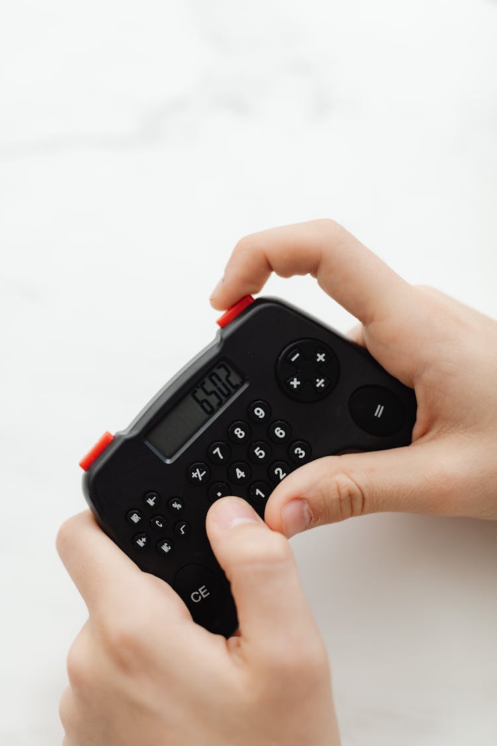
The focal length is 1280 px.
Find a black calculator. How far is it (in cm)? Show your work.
Pixel: (235, 441)
Endpoints: (116, 543), (352, 343)
Span in pixels = √((352 - 116)² + (543 - 343)²) = 309 px
Physical span ≈ 9.8 cm
Depth = focal length · physical span / span in pixels = 1280 · 9.8 / 309 = 40.6 cm
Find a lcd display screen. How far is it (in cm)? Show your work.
Pixel: (196, 408)
Endpoints: (156, 449), (235, 369)
Span in pixels = √((235 - 156)² + (449 - 369)²) = 112 px
Physical span ≈ 3.6 cm
Depth = focal length · physical span / span in pixels = 1280 · 3.6 / 112 = 41.1 cm
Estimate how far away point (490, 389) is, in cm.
41.3
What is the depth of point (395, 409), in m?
0.415
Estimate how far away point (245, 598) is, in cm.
37.2
